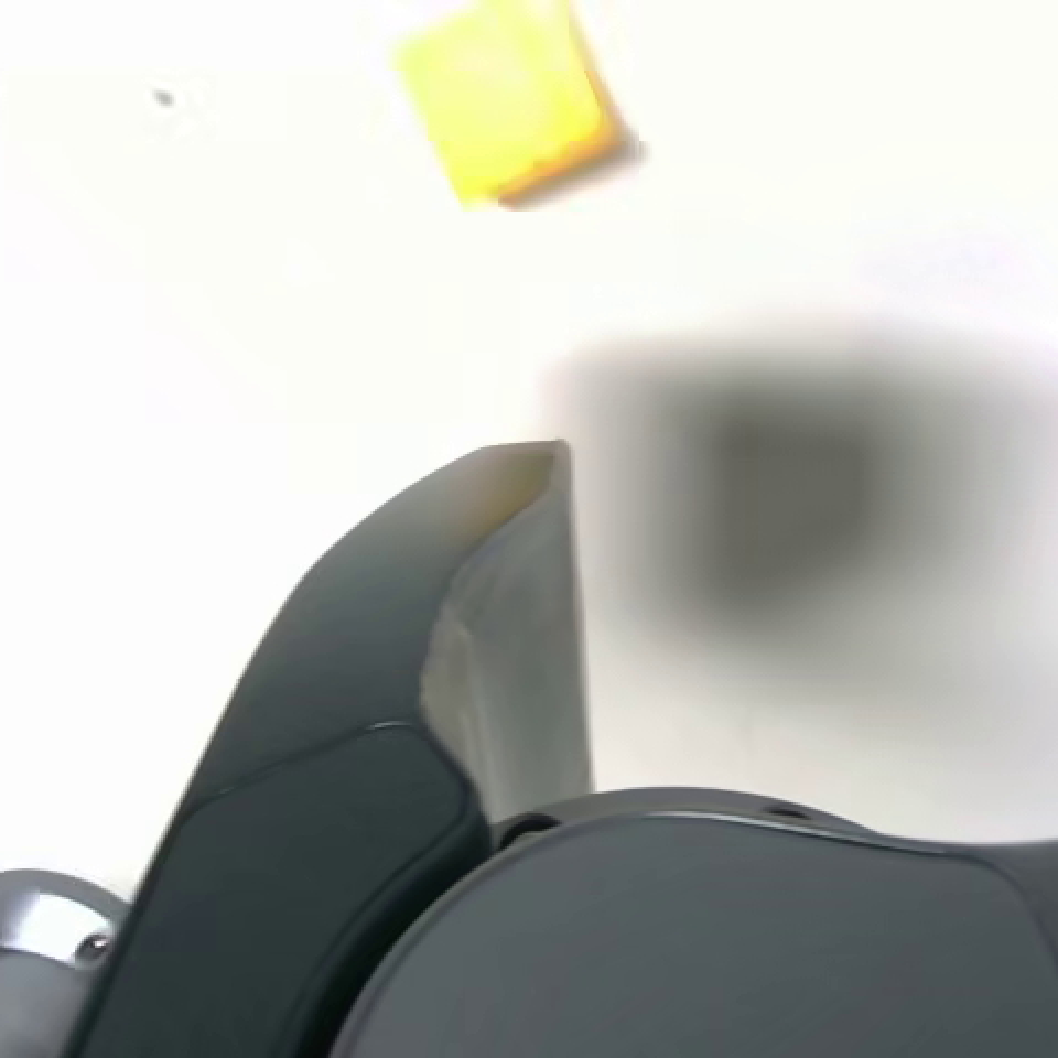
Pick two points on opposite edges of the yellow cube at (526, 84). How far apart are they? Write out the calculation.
Real size ≈ 3.9 cm
Endpoints: (428, 127), (584, 60)
Apparent size = √((584 - 428)² + (127 - 60)²) = 170 px
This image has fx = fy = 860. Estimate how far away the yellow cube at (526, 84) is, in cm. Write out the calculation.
Distance from the camera = focal length × real size / apparent size = 860 × 3.9 / 170 = 19.7 cm
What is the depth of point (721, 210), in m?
0.235
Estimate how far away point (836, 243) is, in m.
0.235
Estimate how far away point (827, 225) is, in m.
0.233
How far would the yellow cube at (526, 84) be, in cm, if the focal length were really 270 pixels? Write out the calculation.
Distance from the camera = focal length × real size / apparent size = 270 × 3.9 / 170 = 6.2 cm
